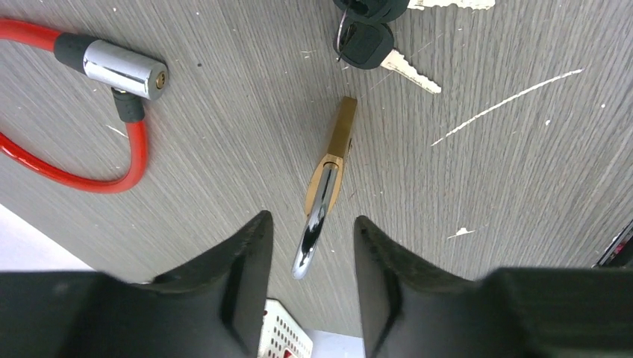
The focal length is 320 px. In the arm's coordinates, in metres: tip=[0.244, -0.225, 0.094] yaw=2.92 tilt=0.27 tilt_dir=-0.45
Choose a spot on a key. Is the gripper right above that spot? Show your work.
Key: at (366, 50)
Going straight down, the gripper lands at: (310, 219)
Offset right in the picture: about 0.009 m
Offset up in the picture: about 0.049 m
Picture right, in the arm's axes = (cos(yaw), sin(yaw)) = (cos(2.92), sin(2.92)) = (-0.976, 0.220)
Picture up, in the arm's axes = (-sin(yaw), cos(yaw)) = (-0.220, -0.976)
Move = offset right * picture right + offset up * picture up = 0.009 * (-0.976, 0.220) + 0.049 * (-0.220, -0.976) = (-0.020, -0.046) m
Goal = tip + move = (0.244, -0.225) + (-0.020, -0.046) = (0.224, -0.271) m
Length of the move = sqrt((-0.020)^2 + (-0.046)^2) = 0.050 m
Lined up (within 0.02 m)? 0.050 >= 0.02, so no
